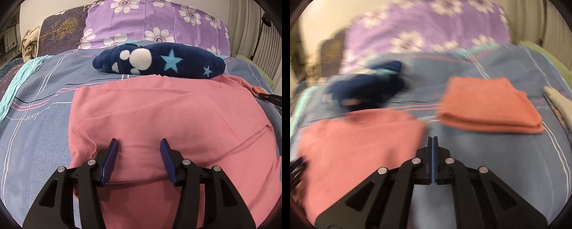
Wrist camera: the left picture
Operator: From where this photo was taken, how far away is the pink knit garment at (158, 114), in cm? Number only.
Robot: 14.0
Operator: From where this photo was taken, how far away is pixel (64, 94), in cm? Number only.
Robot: 18.9
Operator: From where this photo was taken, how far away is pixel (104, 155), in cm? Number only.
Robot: 8.4
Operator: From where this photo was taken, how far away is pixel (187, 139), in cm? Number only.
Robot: 11.8
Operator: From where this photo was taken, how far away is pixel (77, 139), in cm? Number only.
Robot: 10.3
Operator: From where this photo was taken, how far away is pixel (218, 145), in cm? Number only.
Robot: 10.8
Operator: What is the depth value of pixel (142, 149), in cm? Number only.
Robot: 10.9
